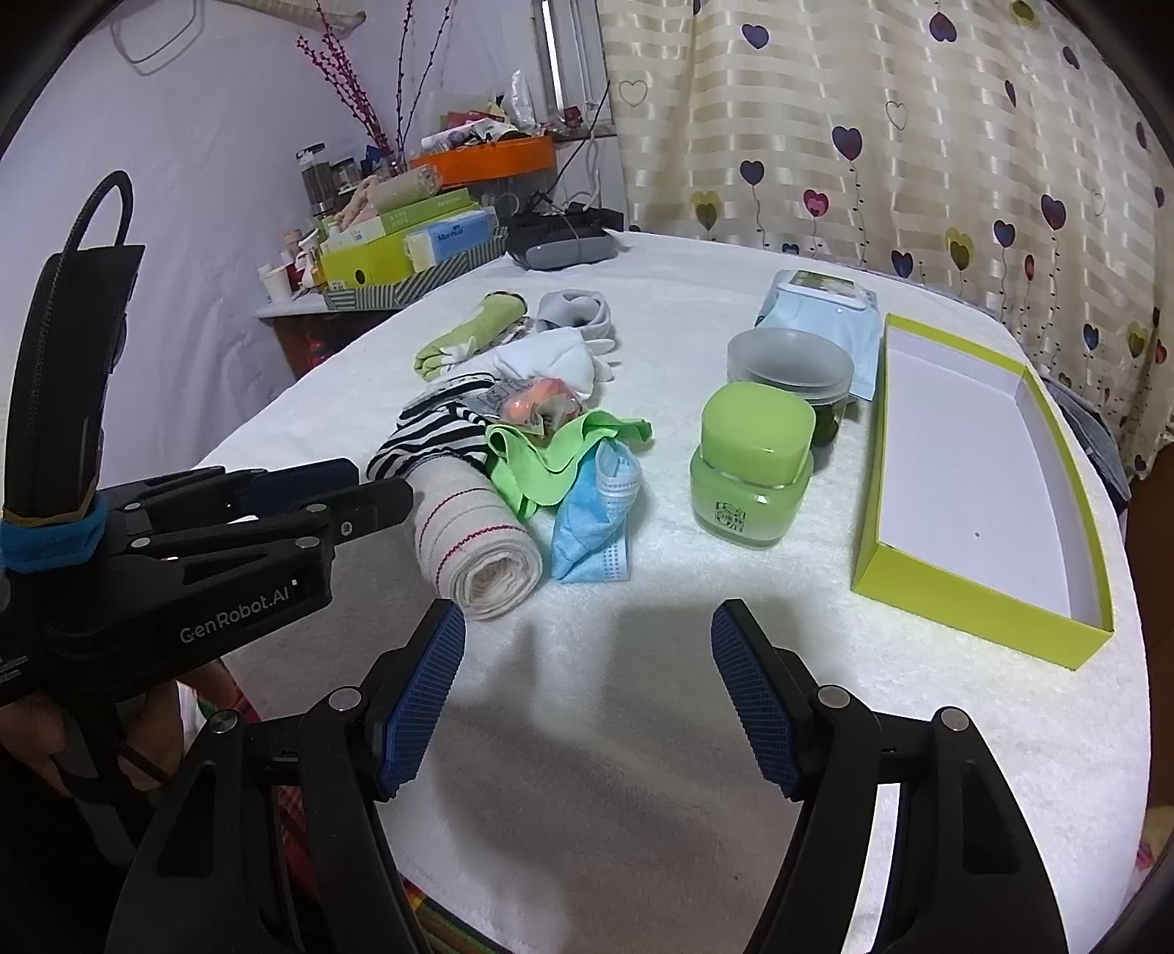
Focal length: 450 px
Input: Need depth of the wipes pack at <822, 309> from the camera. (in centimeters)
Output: I'd estimate 24.1 centimeters.
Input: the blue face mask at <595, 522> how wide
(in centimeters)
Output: About 3.0 centimeters.
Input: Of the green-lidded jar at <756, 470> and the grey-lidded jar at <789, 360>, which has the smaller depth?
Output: The green-lidded jar is nearer.
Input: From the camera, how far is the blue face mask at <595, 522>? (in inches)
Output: It's roughly 6.9 inches from the lens.
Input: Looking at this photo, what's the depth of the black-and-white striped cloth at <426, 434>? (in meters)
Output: It's roughly 0.224 meters from the lens.
